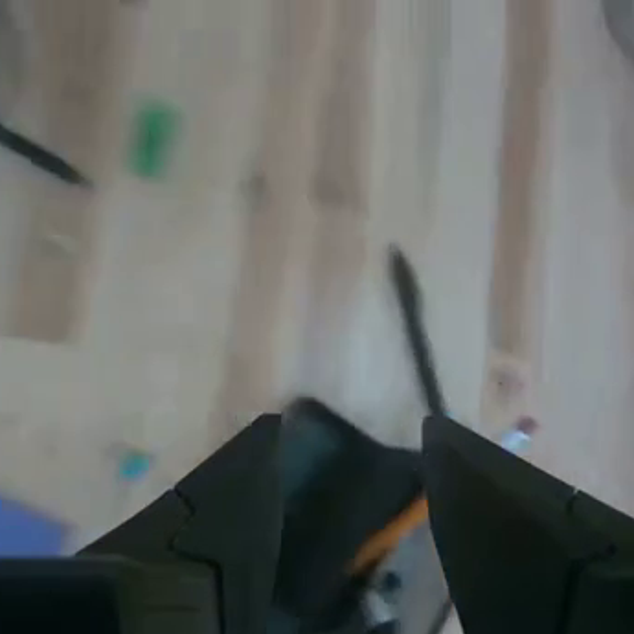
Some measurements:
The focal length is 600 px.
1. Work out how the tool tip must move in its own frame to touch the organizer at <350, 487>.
right: 0.8 in, down: 6.5 in, forward: 8.7 in
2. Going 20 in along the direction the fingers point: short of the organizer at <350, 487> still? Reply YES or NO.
NO
